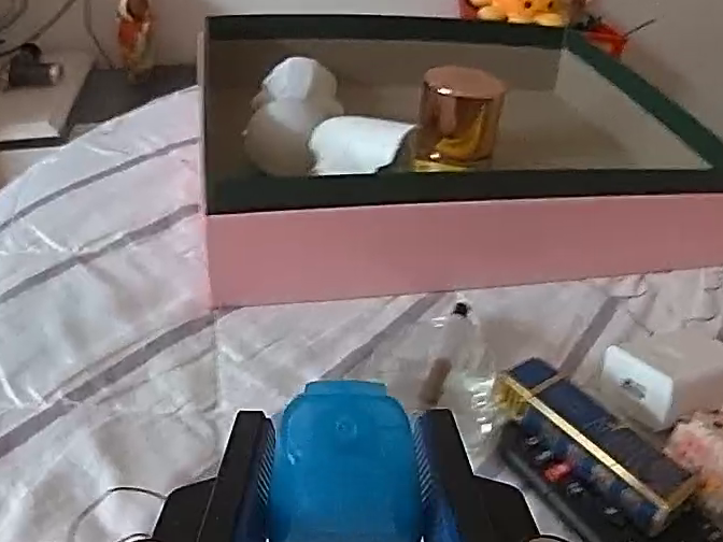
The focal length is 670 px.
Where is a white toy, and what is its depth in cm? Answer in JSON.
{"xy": [289, 113], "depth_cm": 33.2}
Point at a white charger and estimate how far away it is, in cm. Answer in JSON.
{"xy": [666, 371], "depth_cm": 22.1}
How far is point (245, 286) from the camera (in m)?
0.27
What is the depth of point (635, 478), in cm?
18.2
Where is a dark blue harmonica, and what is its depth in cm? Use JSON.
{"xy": [601, 446], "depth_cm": 19.3}
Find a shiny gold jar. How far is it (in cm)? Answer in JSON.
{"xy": [462, 118], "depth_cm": 35.1}
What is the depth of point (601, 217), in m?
0.29
